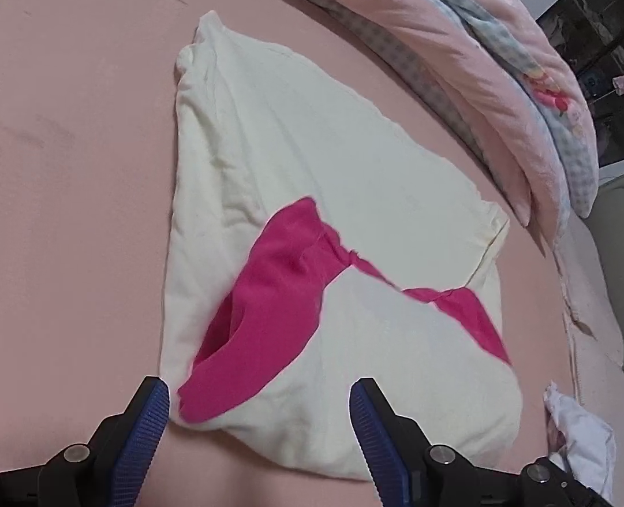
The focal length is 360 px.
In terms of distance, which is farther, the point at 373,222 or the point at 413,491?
the point at 373,222

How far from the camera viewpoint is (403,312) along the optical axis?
26.1cm

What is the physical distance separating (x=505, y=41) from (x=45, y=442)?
2.914 ft

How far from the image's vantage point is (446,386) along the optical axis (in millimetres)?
239

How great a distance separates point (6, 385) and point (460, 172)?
64.3 centimetres

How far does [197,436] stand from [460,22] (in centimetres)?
80.2

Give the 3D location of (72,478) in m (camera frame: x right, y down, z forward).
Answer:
(-0.050, 0.048, 0.052)

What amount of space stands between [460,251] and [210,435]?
0.39 metres

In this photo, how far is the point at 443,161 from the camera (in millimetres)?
552

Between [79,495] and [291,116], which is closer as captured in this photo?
[79,495]

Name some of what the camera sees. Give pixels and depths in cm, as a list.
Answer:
- cream garment (291,184): 31.0 cm

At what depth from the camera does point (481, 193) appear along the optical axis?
63.0 cm

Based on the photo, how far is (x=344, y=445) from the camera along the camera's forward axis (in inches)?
7.19

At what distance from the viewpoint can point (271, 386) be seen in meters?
0.15

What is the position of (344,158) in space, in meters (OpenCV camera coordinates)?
(0.039, -0.106, 0.388)

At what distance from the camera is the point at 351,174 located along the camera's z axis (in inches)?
14.93

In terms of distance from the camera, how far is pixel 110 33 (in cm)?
29.2

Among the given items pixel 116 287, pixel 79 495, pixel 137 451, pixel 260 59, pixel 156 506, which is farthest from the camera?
pixel 260 59
